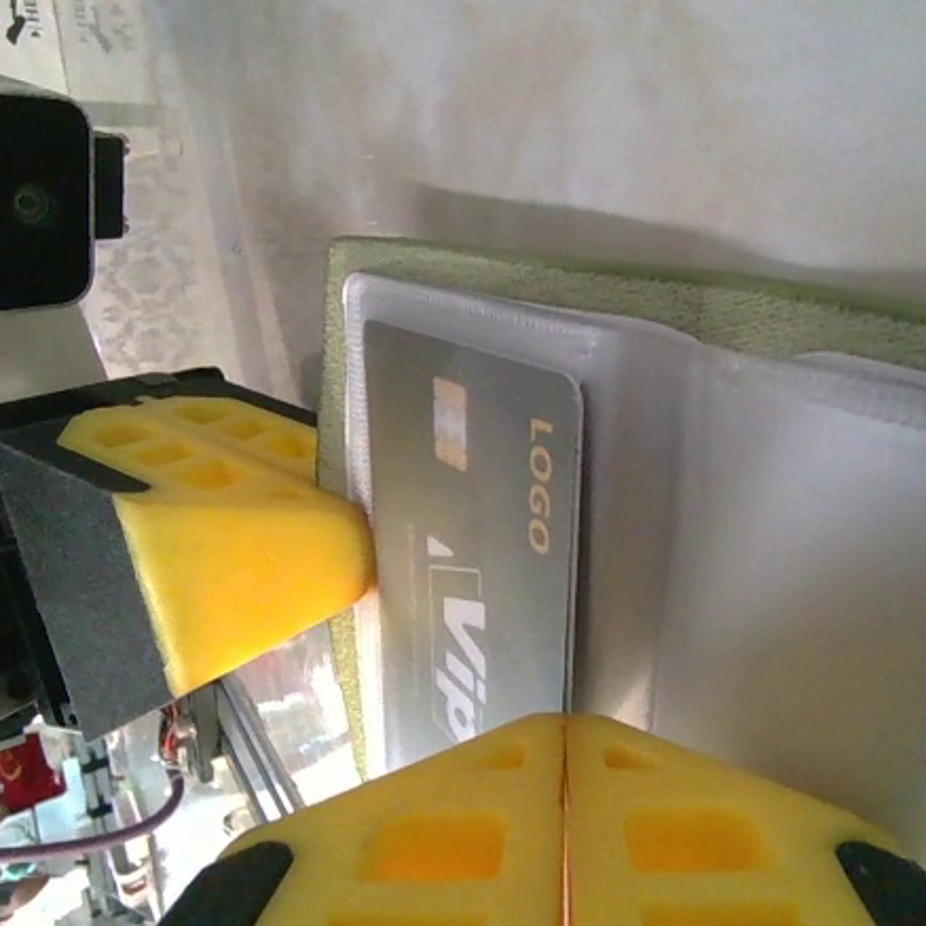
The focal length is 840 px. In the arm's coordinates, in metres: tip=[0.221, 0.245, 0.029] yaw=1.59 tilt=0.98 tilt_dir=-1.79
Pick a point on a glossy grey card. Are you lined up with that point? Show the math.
Glossy grey card: at (476, 542)
Spot straight below the gripper: (672, 713)
Gap right in the image: about -0.030 m
Gap up in the image: about 0.016 m
Image right, in the arm's axes = (cos(yaw), sin(yaw)) = (cos(1.59), sin(1.59)) = (-0.019, 1.000)
Image up, in the arm's axes = (-sin(yaw), cos(yaw)) = (-1.000, -0.019)
Move = gap right * image right + gap up * image up = -0.030 * (-0.019, 1.000) + 0.016 * (-1.000, -0.019) = (-0.015, -0.030) m
New position = tip + move = (0.221, 0.245) + (-0.015, -0.030) = (0.206, 0.215) m
Length of the move = sqrt((-0.015)^2 + (-0.030)^2) = 0.034 m
Lined up (within 0.02 m)? 0.034 >= 0.02, so no
